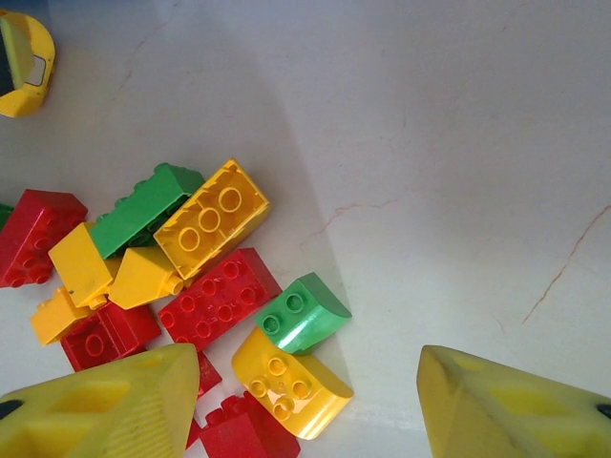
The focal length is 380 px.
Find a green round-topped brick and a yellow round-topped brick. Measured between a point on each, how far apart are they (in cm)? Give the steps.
Green round-topped brick: at (304, 313), depth ≈ 17.5 cm
Yellow round-topped brick: at (291, 382), depth ≈ 18.7 cm
Offset across the image ≈ 3.8 cm
Depth offset = 18.7 - 17.5 = 1.2 cm
Straight-line distance = √(offset across the image² + depth offset²) = √(3.8² + 1.2²) = 4.0 cm
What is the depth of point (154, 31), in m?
0.23
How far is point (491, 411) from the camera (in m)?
0.06
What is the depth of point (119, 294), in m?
0.20
